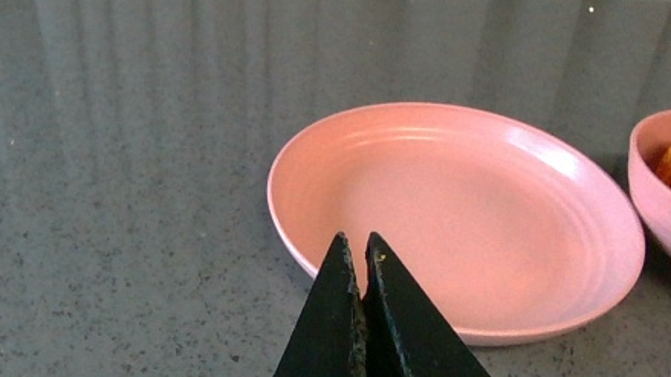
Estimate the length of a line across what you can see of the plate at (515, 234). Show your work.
Actual size ≈ 19.1 cm
Edges: (287, 142), (629, 290)
Size in the image = √((629 − 287)² + (290 − 142)²) = 373 px
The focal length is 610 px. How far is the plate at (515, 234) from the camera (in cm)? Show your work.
Depth = focal length × actual size / size in the image = 610 × 19.1 / 373 = 31.2 cm
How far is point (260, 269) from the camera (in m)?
0.312
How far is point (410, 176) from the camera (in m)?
0.380
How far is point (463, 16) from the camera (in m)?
0.653
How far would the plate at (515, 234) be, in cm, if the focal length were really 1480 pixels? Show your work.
Depth = focal length × actual size / size in the image = 1480 × 19.1 / 373 = 75.8 cm
